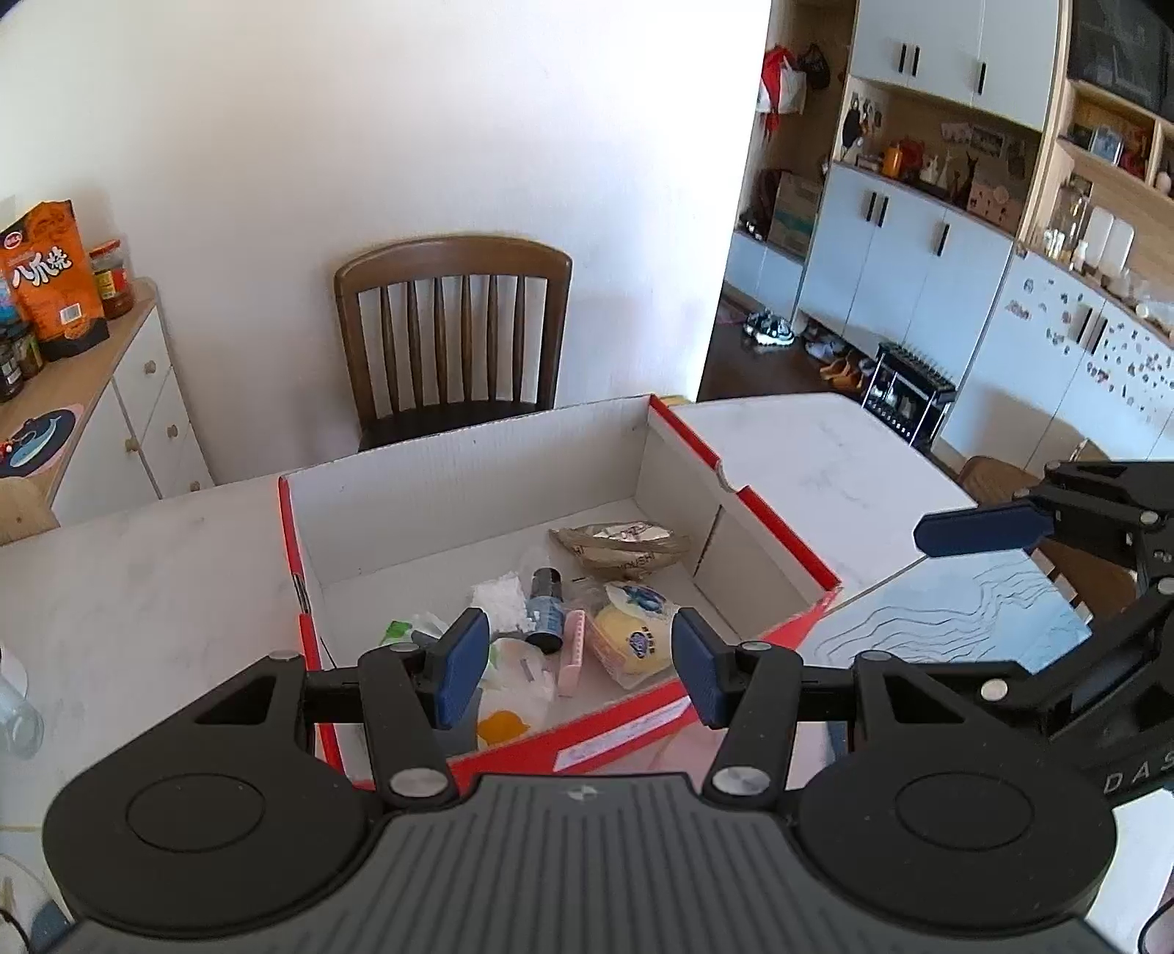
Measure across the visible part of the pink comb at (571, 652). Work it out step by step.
Physical span ≈ 5.6 cm
Endpoints: (567, 696), (575, 610)
Apparent span = √((575 − 567)² + (696 − 610)²) = 86 px
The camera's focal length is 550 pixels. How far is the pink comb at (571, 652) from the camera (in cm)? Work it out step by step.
Distance from the camera = focal length × physical span ÷ apparent span = 550 × 5.6 ÷ 86 = 35.8 cm
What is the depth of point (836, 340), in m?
2.45
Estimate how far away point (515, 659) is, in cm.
32.2
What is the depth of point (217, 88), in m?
0.59
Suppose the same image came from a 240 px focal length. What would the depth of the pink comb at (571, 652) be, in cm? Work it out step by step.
Distance from the camera = focal length × physical span ÷ apparent span = 240 × 5.6 ÷ 86 = 15.6 cm
